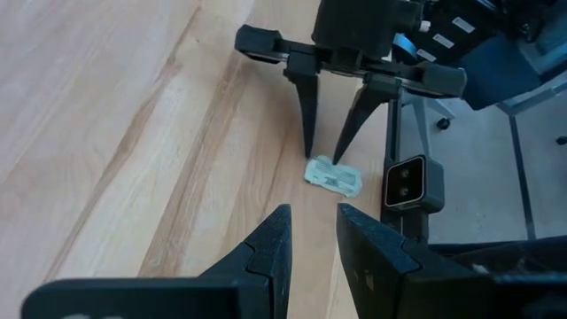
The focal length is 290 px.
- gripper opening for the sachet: 2.6 cm
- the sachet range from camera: 26.5 cm
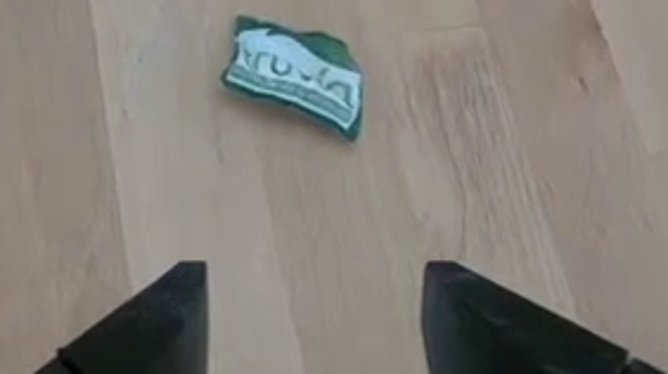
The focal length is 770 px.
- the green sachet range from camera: 25.3 cm
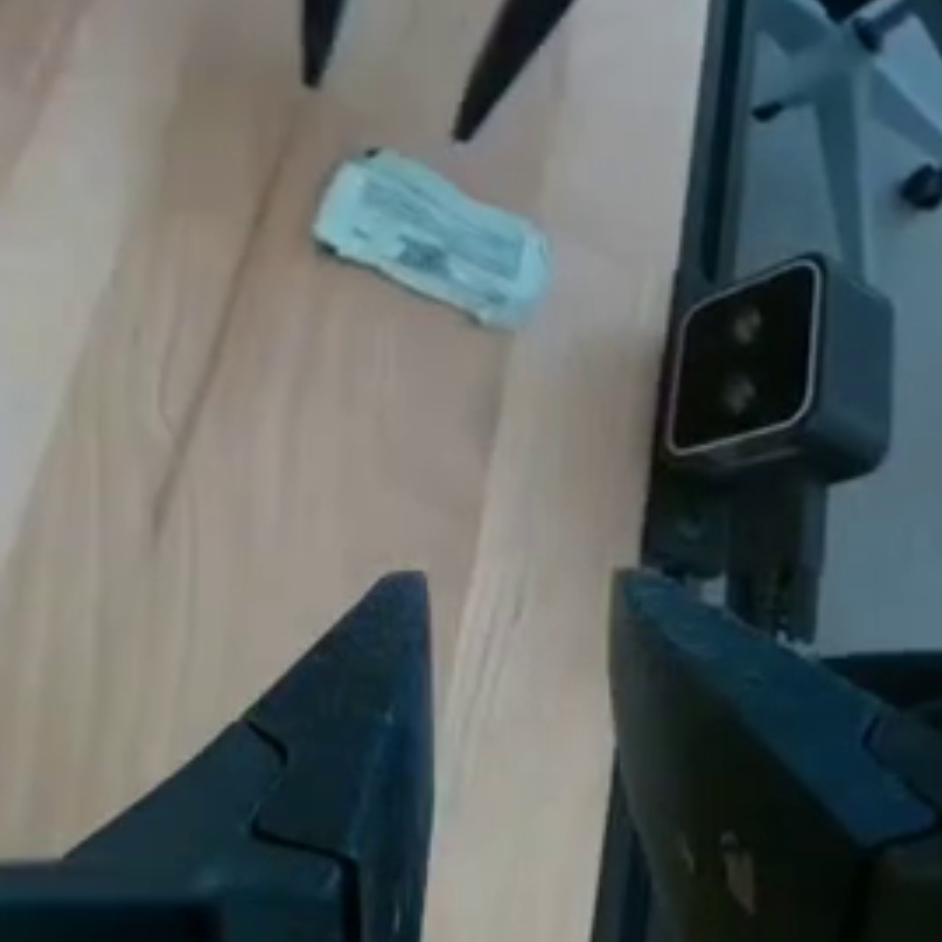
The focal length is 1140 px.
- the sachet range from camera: 26.2 cm
